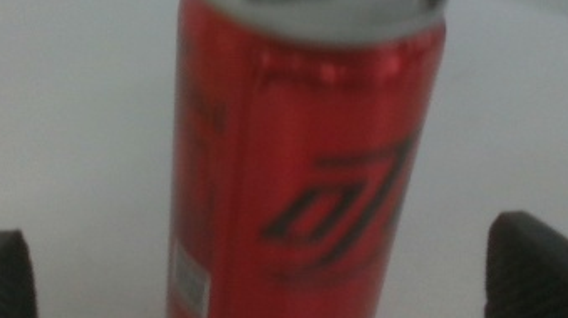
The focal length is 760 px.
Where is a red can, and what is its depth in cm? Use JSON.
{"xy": [280, 248], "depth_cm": 18.5}
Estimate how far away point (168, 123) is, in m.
0.365
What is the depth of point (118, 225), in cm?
30.2
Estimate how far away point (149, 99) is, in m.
0.380
